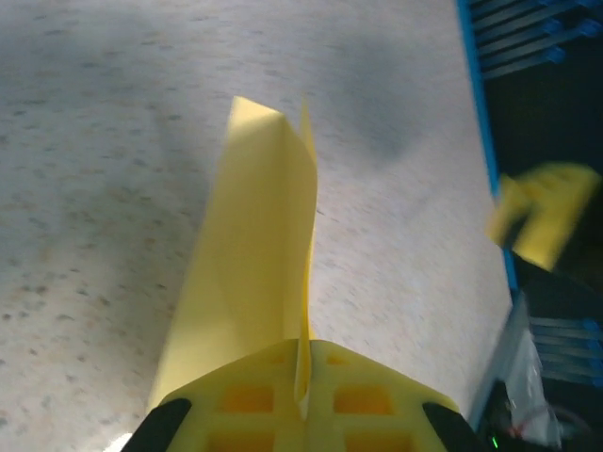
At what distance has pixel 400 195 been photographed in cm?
32.0

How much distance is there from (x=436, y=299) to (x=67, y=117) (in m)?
0.335

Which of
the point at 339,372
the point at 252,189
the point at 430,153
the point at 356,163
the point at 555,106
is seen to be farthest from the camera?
the point at 555,106

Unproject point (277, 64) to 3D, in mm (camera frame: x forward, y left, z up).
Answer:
(215, 14, 95)

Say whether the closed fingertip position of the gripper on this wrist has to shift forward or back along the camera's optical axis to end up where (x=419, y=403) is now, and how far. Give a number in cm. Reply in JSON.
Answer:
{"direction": "back", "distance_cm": 3.2}

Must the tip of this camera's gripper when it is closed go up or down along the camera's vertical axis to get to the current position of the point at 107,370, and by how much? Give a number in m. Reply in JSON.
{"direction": "down", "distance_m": 0.020}

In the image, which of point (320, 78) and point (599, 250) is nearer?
point (599, 250)

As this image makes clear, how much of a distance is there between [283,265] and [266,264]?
0.46 inches

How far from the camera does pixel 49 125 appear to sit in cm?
12.7

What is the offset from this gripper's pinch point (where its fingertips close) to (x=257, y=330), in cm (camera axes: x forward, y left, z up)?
(9.2, 2.3, -1.9)

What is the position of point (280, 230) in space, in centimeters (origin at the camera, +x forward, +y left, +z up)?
(20.2, 1.2, -0.3)

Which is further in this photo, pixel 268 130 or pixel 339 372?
pixel 268 130

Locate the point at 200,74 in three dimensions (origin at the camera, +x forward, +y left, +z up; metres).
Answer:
(0.175, 0.049, 0.072)

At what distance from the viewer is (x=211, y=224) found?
6.82 inches

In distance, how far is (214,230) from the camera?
174 millimetres

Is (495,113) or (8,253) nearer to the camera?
(8,253)

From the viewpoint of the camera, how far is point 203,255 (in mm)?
169

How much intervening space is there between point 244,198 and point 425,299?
227 mm

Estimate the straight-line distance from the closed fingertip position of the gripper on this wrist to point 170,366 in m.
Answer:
0.086

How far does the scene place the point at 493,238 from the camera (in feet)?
0.591

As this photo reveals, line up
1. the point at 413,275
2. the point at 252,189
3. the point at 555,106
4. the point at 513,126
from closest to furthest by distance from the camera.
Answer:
the point at 252,189 < the point at 413,275 < the point at 555,106 < the point at 513,126

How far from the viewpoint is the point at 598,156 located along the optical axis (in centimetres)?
51.2

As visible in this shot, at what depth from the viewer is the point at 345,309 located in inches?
9.73

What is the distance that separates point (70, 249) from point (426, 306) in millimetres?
299

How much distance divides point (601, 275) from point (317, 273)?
0.158 metres

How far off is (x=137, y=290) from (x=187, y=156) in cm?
6.3

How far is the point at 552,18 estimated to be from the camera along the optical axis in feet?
1.614
